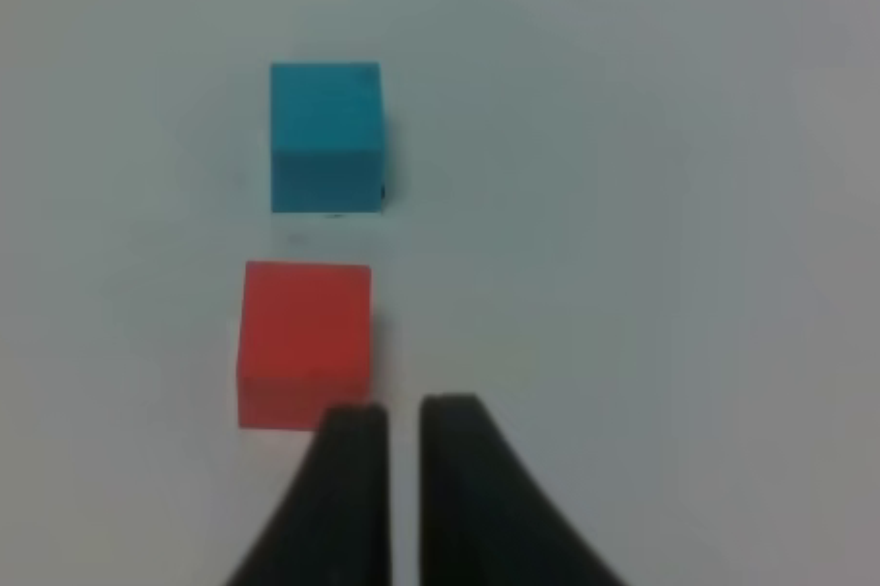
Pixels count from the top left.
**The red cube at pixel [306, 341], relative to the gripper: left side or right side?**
Confirmed: left.

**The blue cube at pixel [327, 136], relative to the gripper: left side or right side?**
Confirmed: left.

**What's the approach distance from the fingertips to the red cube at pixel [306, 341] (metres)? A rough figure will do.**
About 0.22 metres, forward only.

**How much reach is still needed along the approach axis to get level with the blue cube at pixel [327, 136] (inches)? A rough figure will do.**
Estimated 11 inches.

